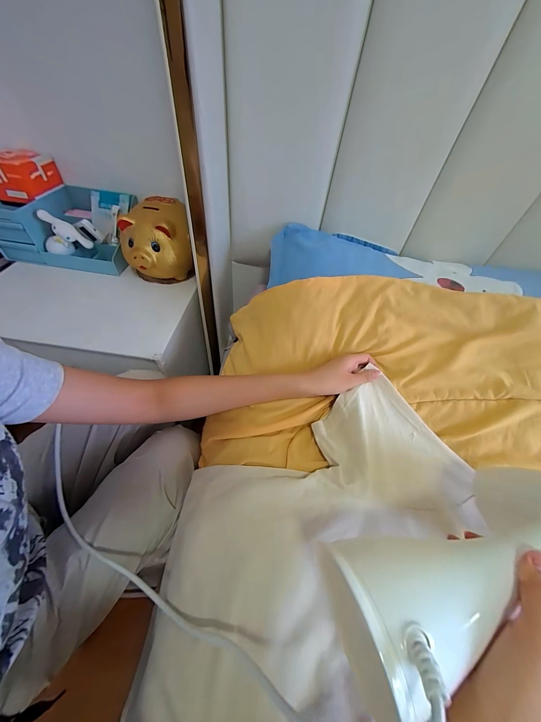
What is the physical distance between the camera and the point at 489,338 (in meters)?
0.40

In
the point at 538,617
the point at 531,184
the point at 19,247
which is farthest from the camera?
the point at 19,247

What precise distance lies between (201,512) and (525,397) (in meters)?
0.48

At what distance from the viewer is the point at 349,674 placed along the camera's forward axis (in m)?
0.24

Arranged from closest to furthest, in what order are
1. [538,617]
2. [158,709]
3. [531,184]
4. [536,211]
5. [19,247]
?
1. [538,617]
2. [158,709]
3. [531,184]
4. [536,211]
5. [19,247]

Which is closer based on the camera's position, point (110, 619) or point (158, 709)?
point (158, 709)

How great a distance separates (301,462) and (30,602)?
1.096 feet

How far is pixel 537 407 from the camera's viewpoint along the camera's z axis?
36.3 cm

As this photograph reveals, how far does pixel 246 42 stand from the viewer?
45.0cm

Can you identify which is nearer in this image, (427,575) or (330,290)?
(427,575)

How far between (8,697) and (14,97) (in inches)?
41.38

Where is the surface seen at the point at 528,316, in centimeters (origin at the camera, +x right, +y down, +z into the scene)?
(40.0, -6.8, 39.9)

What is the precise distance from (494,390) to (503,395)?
1.3 centimetres

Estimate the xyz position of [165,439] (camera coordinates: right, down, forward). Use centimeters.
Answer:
(-17.0, 12.7, 41.6)

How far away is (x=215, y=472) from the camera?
36.0cm

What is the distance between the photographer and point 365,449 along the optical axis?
346mm

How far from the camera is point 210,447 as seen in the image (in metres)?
0.40

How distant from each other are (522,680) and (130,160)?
102.1 centimetres

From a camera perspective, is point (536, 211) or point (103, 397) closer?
point (103, 397)

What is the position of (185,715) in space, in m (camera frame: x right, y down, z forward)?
(-0.079, 0.330, 0.240)

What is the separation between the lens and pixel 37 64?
52.5cm

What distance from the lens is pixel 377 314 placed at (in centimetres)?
41.8

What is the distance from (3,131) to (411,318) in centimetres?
98.6
